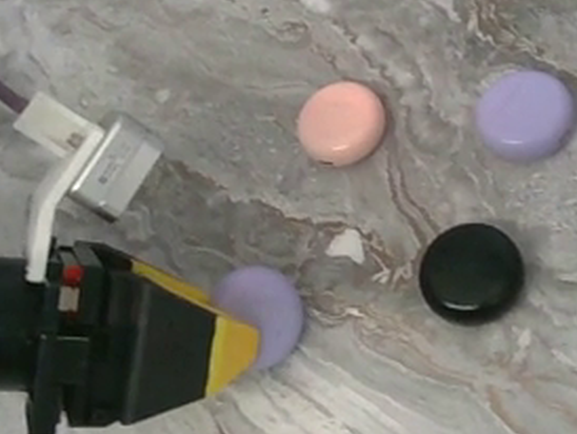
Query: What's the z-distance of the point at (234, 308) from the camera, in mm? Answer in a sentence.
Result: The z-distance from the camera to the point at (234, 308) is 419 mm.
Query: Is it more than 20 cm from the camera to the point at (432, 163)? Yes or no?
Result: Yes
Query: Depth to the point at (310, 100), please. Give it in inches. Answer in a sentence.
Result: Measured from the camera, the point at (310, 100) is 18.0 in away.
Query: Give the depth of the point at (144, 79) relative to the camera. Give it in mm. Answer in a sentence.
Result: The point at (144, 79) sits 549 mm from the camera.
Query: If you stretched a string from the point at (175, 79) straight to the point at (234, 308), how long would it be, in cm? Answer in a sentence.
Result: The Euclidean distance from the point at (175, 79) to the point at (234, 308) measures 18.5 cm.
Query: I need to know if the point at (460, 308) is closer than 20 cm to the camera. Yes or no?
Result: No
